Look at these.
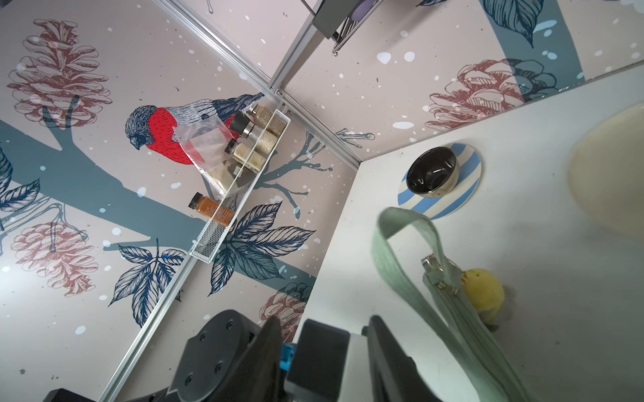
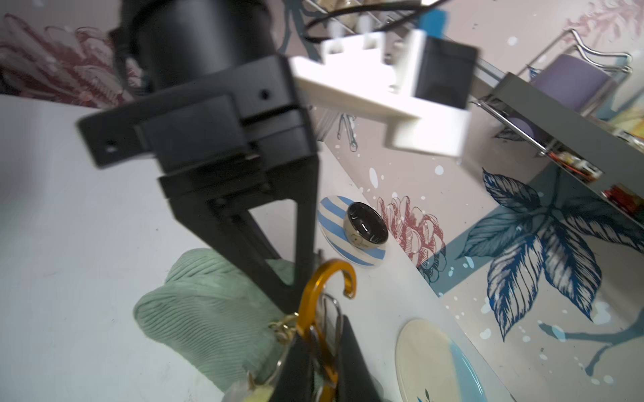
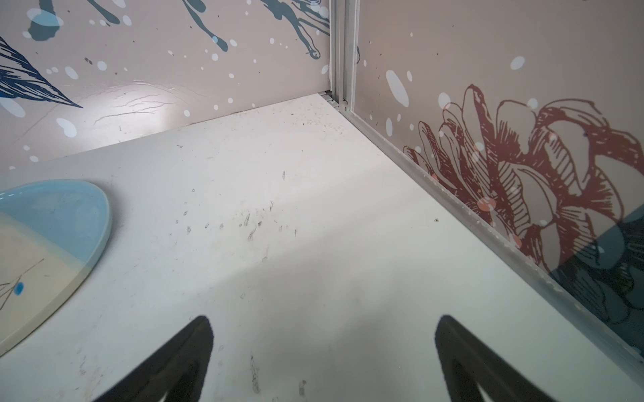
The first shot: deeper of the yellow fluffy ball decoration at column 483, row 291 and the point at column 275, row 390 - the yellow fluffy ball decoration at column 483, row 291
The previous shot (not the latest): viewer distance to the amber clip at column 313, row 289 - 8.3 cm
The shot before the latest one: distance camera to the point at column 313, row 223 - 10.3 cm
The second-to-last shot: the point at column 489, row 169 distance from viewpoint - 53.9 cm
